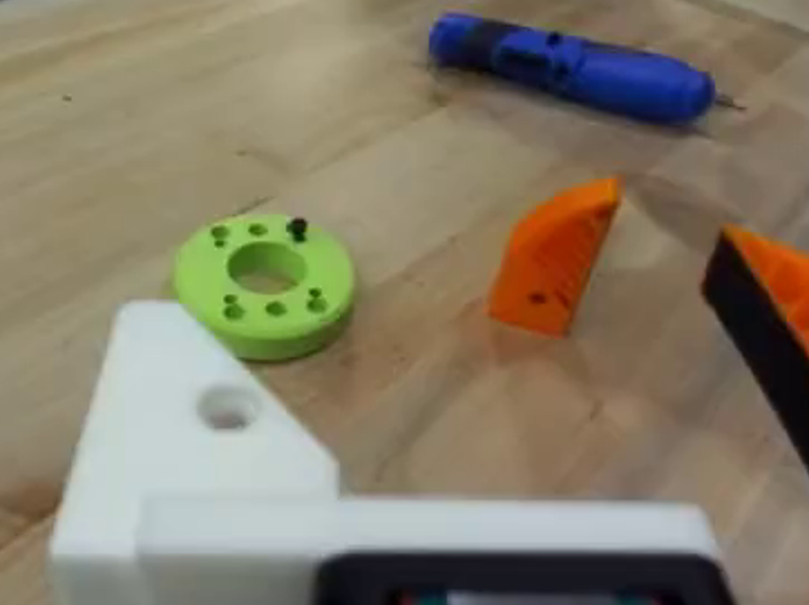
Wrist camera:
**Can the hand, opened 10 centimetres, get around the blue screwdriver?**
yes

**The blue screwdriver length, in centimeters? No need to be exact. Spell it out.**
twenty-four centimetres

